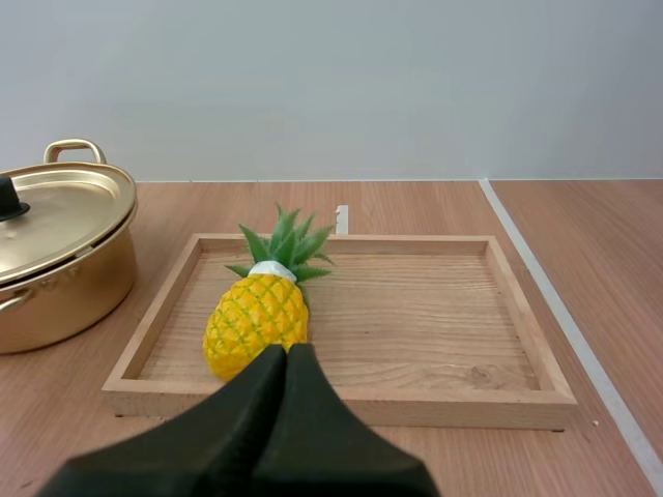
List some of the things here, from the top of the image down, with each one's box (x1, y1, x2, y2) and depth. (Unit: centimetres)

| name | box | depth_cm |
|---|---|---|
| gold metal pot | [0, 139, 137, 353] | 24.8 |
| yellow toy pineapple | [203, 206, 334, 381] | 21.6 |
| wooden tray | [104, 234, 576, 430] | 27.4 |

